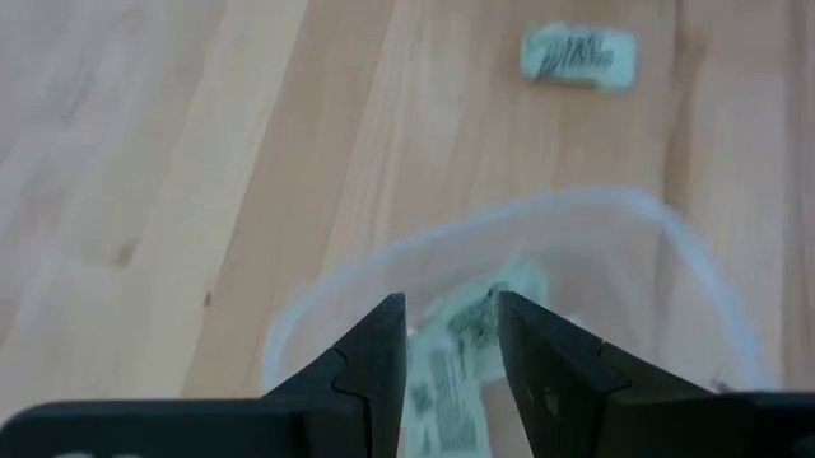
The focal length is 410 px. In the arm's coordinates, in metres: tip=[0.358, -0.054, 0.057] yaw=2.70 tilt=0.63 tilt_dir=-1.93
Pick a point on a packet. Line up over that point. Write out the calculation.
Packet: pixel (471, 333)
Spot straight below the gripper: (445, 321)
Offset right in the image ≈ 0.011 m
Offset up in the image ≈ -0.005 m
Image right, in the arm's axes = (cos(yaw), sin(yaw)) = (cos(2.70), sin(2.70)) = (-0.904, 0.427)
Image up, in the arm's axes = (-sin(yaw), cos(yaw)) = (-0.427, -0.904)
Move = offset right * image right + offset up * image up = 0.011 * (-0.904, 0.427) + (-0.005) * (-0.427, -0.904) = (-0.008, 0.009) m
New position = tip + move = (0.358, -0.054) + (-0.008, 0.009) = (0.350, -0.045) m
Distance to move = sqrt((-0.008)^2 + 0.009^2) = 0.012 m
Lined up before the move (within 0.02 m)? 0.012 < 0.02, so yes
